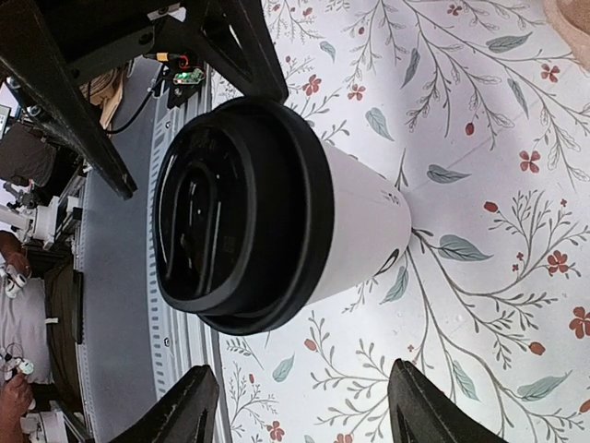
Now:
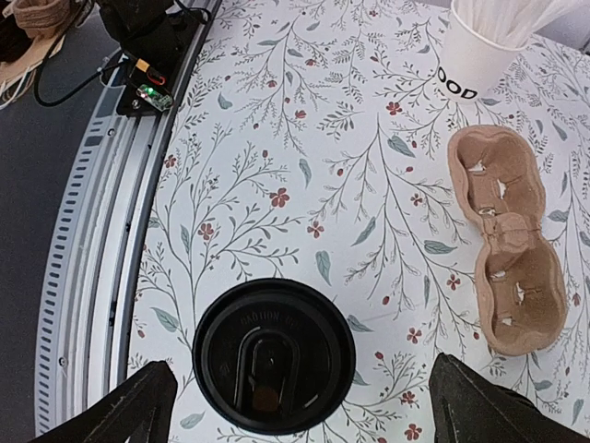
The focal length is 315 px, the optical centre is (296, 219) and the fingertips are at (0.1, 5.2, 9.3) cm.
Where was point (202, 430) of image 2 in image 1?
[295, 380]
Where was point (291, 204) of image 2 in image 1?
[325, 83]
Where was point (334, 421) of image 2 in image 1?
[453, 327]
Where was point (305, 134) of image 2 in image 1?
[317, 22]
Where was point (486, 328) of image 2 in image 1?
out of view
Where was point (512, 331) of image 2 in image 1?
out of view
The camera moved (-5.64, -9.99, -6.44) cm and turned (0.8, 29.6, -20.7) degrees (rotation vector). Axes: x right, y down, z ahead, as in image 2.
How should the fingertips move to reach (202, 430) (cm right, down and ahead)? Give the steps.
Same point in image 1: (295, 380)
Lens distortion: too large to triangulate
Estimated depth ~ 23.6 cm
Right of the camera ~ -8.7 cm
Down from the camera ~ 19.4 cm
From the fingertips = (right, down, depth) - fingertips = (-8.7, 19.4, 23.6) - (0.1, 5.2, 9.3) = (-8.8, 14.2, 14.3) cm
Between the fingers? no
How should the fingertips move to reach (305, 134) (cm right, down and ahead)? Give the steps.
Same point in image 1: (317, 22)
Lens distortion: too large to triangulate
Estimated depth ~ 31.9 cm
Right of the camera ~ 1.0 cm
Down from the camera ~ -8.9 cm
From the fingertips = (right, down, depth) - fingertips = (1.0, -8.9, 31.9) - (0.1, 5.2, 9.3) = (0.9, -14.1, 22.6) cm
Between the fingers? no
